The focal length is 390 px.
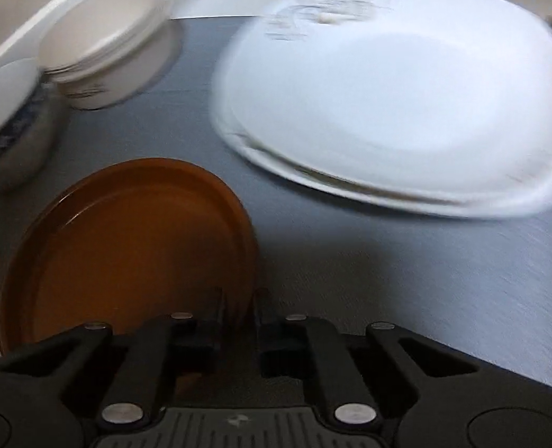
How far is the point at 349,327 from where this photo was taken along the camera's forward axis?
0.163 m

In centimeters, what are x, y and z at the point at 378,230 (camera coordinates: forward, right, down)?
(18.4, 4.9, 0.3)

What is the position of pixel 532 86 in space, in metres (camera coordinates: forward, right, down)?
(0.193, 0.159, -0.081)

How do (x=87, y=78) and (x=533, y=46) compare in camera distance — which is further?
(x=87, y=78)

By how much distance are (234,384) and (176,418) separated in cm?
8.8

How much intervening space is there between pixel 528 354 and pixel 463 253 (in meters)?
0.057

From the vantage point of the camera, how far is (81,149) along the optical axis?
261mm

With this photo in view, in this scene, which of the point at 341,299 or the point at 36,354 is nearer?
the point at 36,354

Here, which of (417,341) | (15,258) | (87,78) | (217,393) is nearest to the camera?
(417,341)

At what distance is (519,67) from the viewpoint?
207 mm

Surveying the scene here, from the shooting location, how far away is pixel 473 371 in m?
0.071

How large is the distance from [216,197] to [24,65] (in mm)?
217

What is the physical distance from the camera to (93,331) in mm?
84

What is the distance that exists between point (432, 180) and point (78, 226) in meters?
0.175

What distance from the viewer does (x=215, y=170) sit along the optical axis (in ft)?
0.735

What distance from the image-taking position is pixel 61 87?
0.258 metres

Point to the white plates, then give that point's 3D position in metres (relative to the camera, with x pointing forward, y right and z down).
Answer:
[403,117], at (0.214, 0.074, -0.060)

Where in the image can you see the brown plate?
[127,244]

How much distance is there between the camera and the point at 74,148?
264 millimetres
